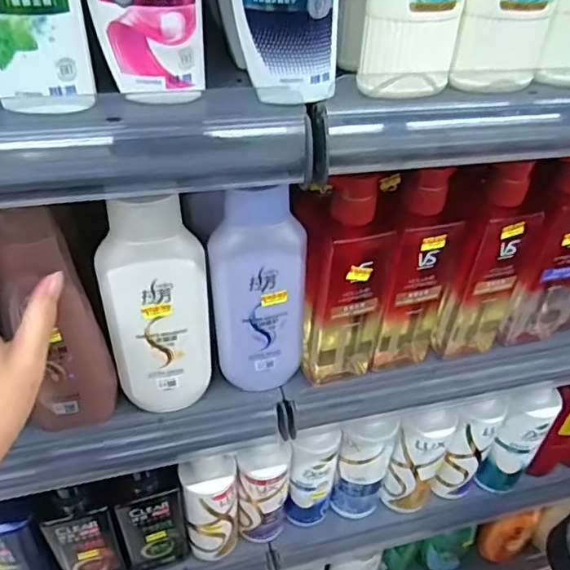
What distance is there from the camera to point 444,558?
3.301 ft

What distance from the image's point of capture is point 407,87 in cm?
35.6

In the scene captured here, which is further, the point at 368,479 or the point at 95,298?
the point at 368,479

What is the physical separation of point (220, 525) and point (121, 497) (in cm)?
13.5

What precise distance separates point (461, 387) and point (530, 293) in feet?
0.537

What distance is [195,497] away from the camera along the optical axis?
2.102 ft

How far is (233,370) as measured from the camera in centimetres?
52.6

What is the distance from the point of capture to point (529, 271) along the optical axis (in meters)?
0.538

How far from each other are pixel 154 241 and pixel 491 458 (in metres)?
0.607

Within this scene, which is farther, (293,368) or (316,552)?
(316,552)

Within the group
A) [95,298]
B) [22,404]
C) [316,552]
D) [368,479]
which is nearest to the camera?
[22,404]

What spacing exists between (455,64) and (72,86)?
23.0 centimetres

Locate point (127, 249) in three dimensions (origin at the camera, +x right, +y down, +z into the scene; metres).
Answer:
(-0.109, -0.024, 0.410)

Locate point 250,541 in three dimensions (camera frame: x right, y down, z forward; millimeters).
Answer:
(-46, 348, 772)

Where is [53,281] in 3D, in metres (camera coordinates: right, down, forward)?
(-0.151, -0.002, 0.387)

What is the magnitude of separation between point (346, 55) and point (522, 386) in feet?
1.616

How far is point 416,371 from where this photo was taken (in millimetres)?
597

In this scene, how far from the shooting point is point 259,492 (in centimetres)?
68.0

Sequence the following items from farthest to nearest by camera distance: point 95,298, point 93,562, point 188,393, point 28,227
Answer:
point 93,562 > point 188,393 > point 95,298 > point 28,227

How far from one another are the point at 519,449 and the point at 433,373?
268 mm

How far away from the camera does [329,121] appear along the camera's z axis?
349mm

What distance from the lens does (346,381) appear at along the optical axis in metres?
0.573

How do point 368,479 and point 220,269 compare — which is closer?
point 220,269
